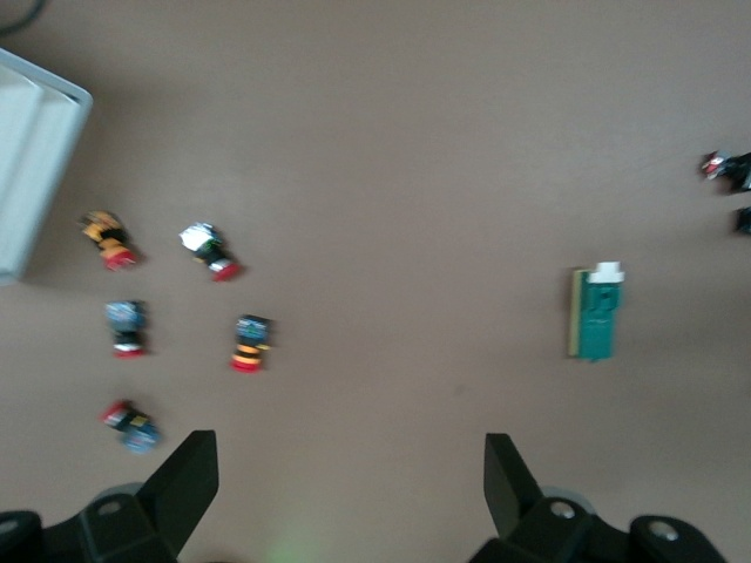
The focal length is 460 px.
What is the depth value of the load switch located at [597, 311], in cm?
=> 60.2
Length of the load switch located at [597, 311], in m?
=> 0.135
